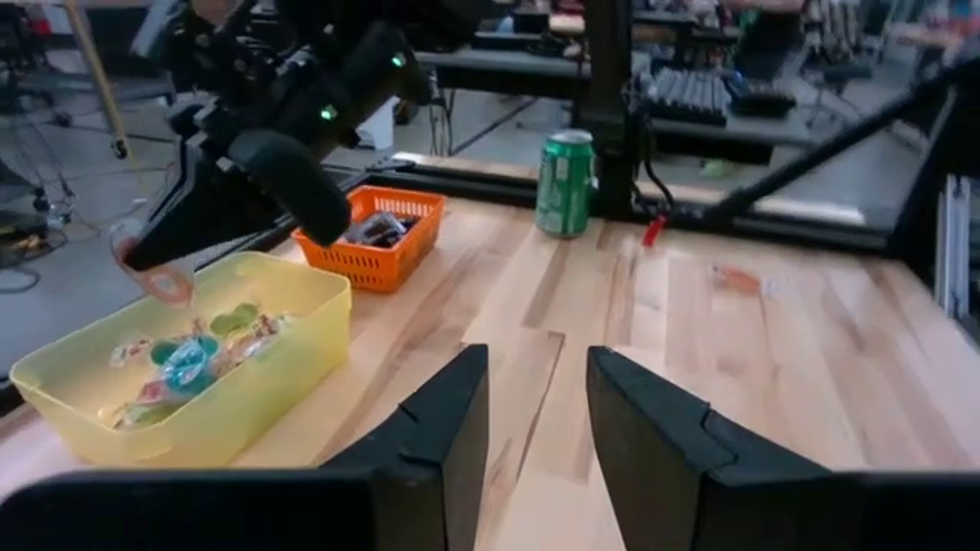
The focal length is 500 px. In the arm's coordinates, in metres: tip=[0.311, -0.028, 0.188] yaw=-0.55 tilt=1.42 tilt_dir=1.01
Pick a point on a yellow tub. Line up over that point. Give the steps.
Yellow tub: at (69, 383)
Where the gripper would land: below the picture
Offset right in the picture: about -0.283 m
Offset up in the picture: about 0.165 m
Picture right, in the arm's axes = (cos(yaw), sin(yaw)) = (cos(-0.55), sin(-0.55)) = (0.853, -0.523)
Picture up, in the arm's axes = (-sin(yaw), cos(yaw)) = (0.523, 0.853)
Move = offset right * picture right + offset up * picture up = -0.283 * (0.853, -0.523) + 0.165 * (0.523, 0.853) = (-0.155, 0.289) m
New position = tip + move = (0.311, -0.028) + (-0.155, 0.289) = (0.156, 0.261) m
Distance to move = sqrt((-0.155)^2 + 0.289^2) = 0.328 m
Already lined up (within 0.02 m)? 0.328 >= 0.02, so no
